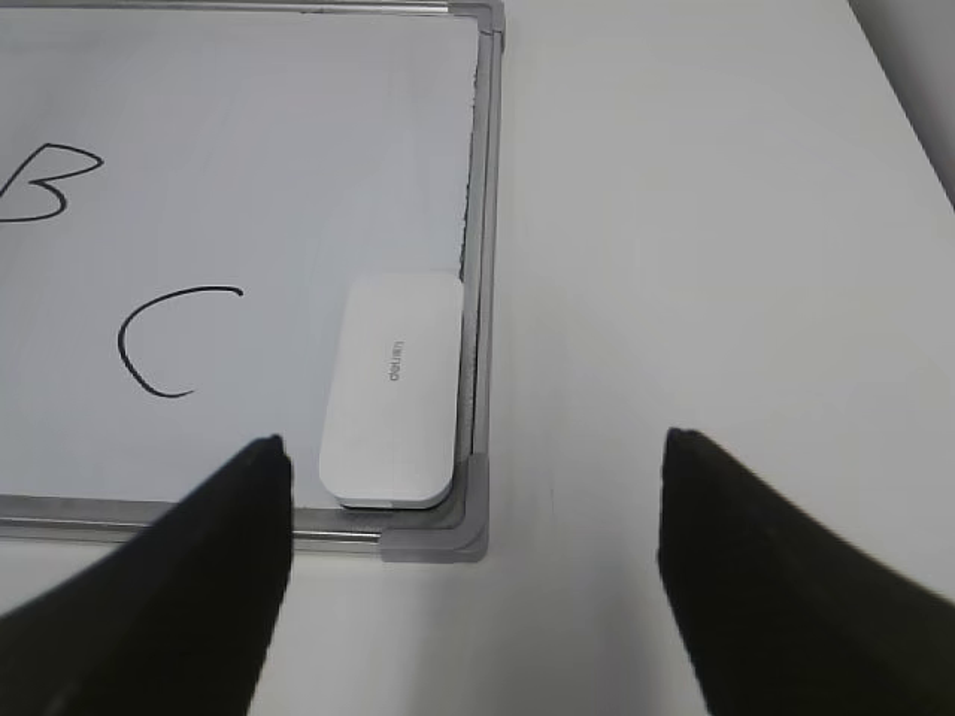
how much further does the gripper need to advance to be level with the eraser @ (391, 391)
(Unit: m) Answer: ~0.229 m
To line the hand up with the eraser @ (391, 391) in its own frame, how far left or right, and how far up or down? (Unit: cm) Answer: Left by 3.8 cm, then down by 11.0 cm
